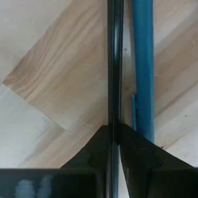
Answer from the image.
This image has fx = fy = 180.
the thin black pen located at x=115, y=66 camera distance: 9.2 cm.
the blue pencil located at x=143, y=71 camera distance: 9.3 cm.
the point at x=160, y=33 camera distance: 9.1 cm.
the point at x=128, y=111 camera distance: 10.6 cm.
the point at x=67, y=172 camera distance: 3.4 cm.
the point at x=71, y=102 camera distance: 10.1 cm.
